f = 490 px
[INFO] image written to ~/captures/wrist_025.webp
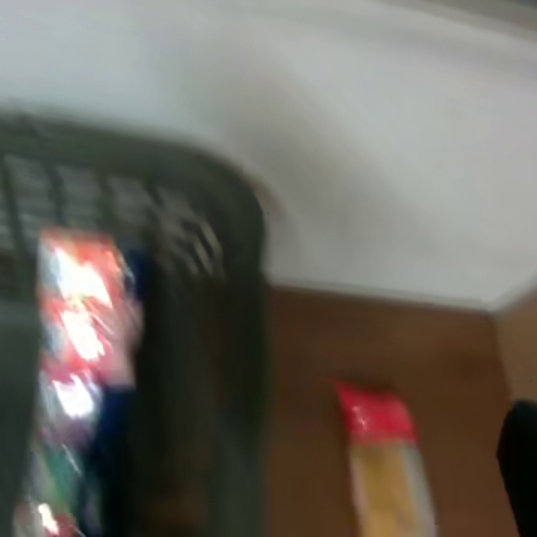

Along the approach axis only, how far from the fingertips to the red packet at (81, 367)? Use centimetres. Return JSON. {"answer_cm": 23.0}
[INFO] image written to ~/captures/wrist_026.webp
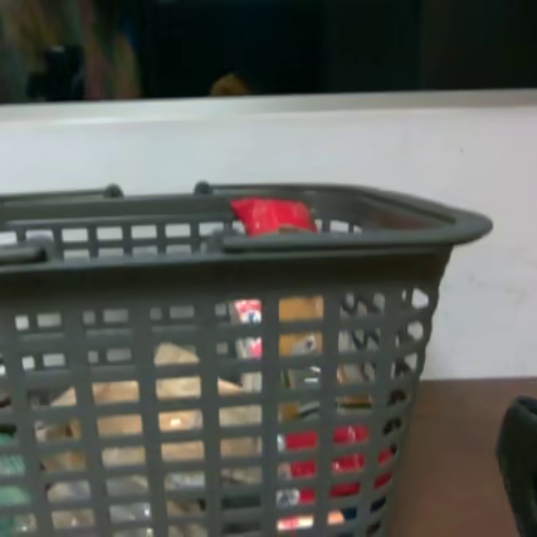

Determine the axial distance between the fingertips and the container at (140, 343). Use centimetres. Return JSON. {"answer_cm": 15.1}
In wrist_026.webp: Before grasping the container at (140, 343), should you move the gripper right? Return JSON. {"answer": false}
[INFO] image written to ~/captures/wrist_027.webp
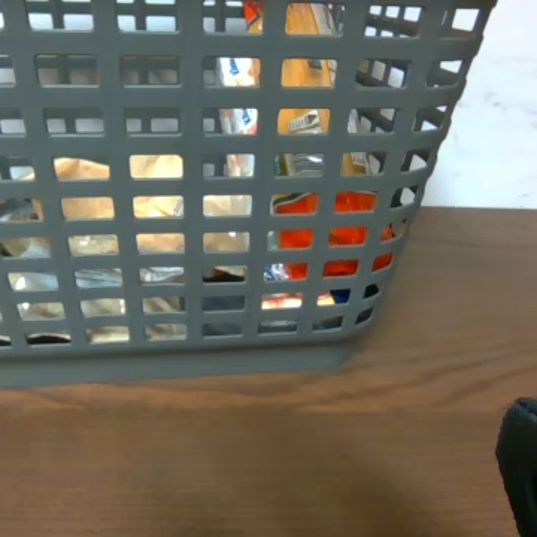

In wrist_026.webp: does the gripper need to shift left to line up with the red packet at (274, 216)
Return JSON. {"answer": false}
